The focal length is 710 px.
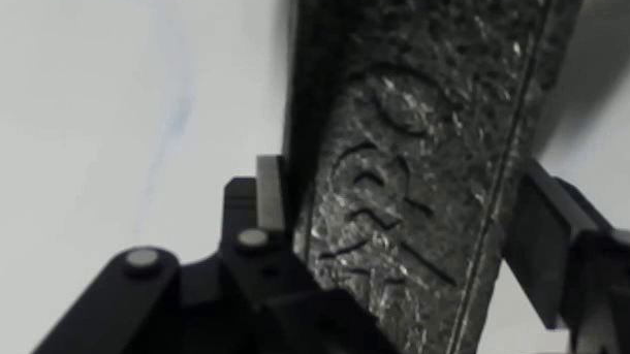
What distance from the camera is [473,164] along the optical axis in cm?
14.6

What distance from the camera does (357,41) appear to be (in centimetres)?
13.0

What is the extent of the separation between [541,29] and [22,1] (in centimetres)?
12.1

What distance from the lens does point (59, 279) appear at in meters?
0.234

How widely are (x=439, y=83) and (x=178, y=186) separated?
9.6 cm

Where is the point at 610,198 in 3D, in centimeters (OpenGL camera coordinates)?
(8.0, -0.5, -20.2)

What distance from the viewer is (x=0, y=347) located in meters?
0.258

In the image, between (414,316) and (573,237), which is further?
(414,316)

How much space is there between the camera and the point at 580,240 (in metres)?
0.131

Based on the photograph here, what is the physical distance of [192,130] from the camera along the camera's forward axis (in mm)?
192

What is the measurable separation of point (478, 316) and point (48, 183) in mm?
126

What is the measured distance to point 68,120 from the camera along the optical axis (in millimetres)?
191

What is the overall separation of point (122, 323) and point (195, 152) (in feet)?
0.323

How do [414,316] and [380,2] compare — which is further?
[414,316]

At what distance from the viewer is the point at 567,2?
0.419 feet

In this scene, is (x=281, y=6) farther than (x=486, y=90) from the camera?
Yes

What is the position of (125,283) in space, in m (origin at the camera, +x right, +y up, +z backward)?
(-0.030, -0.017, -0.111)

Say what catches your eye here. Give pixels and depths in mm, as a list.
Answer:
- black eraser (430,101): 138 mm
